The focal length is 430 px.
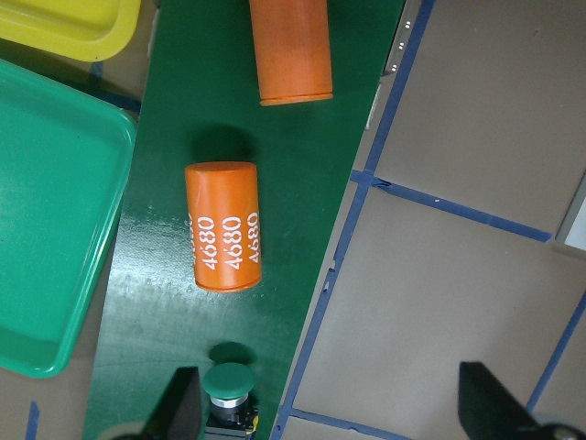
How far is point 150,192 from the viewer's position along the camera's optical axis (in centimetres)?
29.7

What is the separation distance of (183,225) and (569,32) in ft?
1.152

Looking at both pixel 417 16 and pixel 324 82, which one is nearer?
pixel 324 82

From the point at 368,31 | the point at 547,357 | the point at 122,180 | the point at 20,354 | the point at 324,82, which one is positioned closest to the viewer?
the point at 324,82

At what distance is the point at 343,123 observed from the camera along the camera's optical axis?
0.289m

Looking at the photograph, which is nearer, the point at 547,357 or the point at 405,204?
the point at 405,204

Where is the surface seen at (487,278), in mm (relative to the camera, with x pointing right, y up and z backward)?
(183, -55, -404)

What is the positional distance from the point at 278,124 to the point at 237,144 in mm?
31

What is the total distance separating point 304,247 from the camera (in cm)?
31.0

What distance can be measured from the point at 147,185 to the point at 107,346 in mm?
131

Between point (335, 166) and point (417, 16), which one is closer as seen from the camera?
point (335, 166)

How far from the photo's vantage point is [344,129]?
0.290 m

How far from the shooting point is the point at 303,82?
0.807 ft

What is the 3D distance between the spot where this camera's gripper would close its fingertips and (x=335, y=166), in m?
0.167

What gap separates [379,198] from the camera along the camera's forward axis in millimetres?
379

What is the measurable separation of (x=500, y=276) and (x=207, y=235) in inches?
11.40

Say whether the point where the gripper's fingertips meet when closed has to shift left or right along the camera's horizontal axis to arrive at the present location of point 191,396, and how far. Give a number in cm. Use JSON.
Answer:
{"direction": "left", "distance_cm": 4.4}

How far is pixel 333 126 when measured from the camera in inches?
11.41

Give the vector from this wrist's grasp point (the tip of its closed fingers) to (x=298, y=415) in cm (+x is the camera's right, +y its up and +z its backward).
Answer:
(-0.9, -14.0, -27.1)

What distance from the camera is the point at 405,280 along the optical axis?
15.75 inches

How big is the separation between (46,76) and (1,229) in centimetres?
13.7

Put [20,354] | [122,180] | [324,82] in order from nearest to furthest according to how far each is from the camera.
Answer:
[324,82]
[122,180]
[20,354]

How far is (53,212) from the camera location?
36.5 centimetres

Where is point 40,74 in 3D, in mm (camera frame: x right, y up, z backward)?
(-203, 116, -339)

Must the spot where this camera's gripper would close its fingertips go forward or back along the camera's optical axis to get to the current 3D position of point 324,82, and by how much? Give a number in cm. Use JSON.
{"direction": "forward", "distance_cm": 9.2}

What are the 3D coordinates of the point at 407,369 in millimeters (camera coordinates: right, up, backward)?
(112, -149, -424)

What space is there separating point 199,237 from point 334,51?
0.149 meters
